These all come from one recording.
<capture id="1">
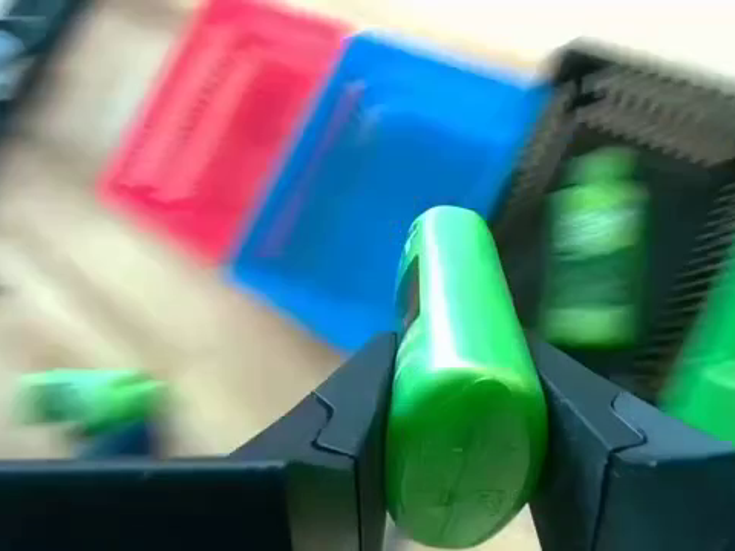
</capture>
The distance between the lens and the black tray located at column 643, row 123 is 23.8 cm.
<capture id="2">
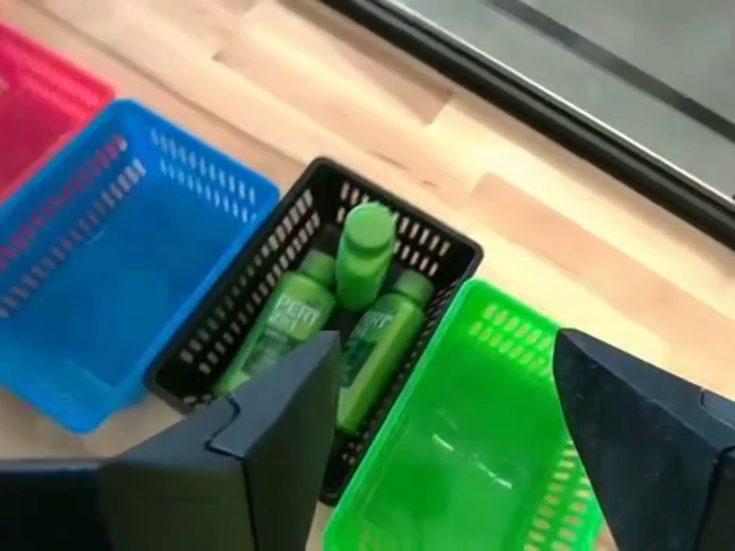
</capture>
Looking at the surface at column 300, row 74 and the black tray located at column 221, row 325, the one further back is the surface at column 300, row 74.
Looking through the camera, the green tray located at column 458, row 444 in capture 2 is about 29.1 cm away.
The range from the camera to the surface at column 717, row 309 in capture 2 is 33.2 cm.
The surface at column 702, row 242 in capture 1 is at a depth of 23.6 cm.
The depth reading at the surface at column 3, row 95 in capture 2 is 35.4 cm.
